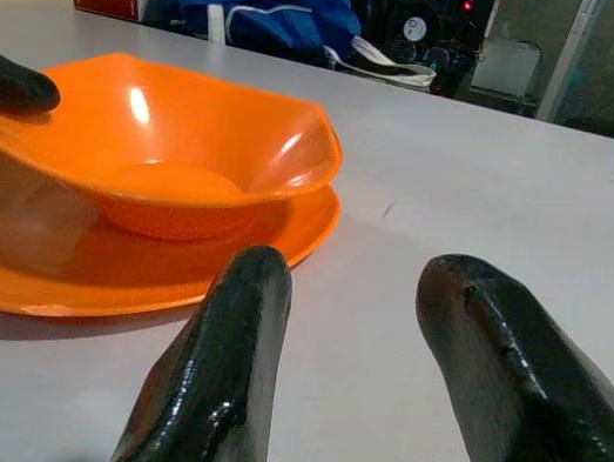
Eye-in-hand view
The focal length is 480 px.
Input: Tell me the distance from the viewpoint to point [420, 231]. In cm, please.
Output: 31.4
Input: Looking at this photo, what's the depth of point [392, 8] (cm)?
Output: 97.4
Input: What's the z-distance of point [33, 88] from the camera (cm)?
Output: 25.2
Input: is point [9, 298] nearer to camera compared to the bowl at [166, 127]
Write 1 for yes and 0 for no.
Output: 1
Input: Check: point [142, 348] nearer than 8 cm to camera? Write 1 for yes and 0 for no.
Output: 0
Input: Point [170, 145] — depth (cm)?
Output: 33.3
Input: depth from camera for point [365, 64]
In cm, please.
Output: 81.1
